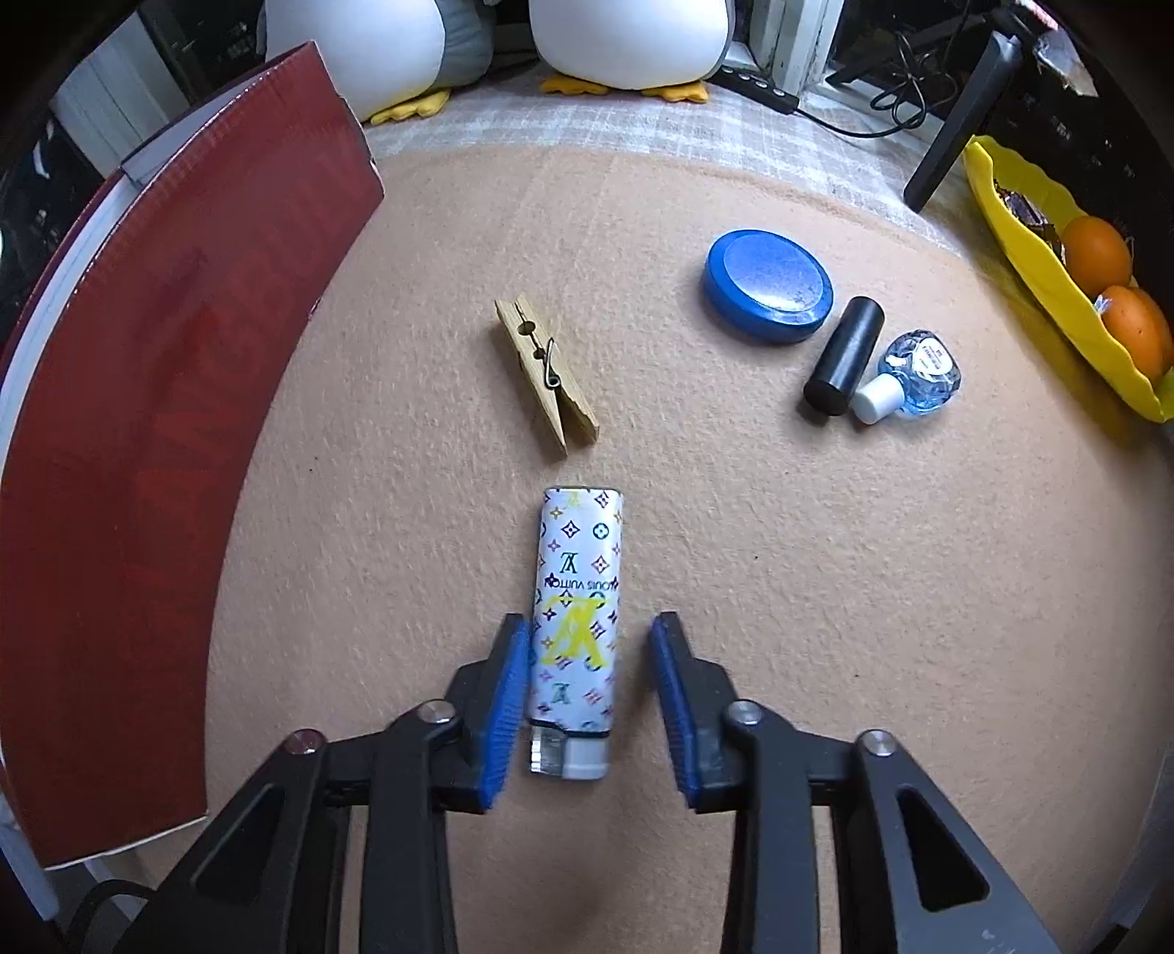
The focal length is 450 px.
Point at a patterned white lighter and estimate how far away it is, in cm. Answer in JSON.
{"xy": [580, 558], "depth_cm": 12.1}
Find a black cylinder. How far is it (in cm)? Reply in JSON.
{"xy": [844, 357], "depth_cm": 13.0}
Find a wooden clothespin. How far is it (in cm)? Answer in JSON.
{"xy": [547, 375], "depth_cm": 13.2}
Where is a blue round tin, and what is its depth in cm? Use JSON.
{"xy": [771, 287], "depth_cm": 13.7}
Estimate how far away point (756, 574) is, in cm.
12.9
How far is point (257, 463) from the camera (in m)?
0.14
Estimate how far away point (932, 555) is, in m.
0.13
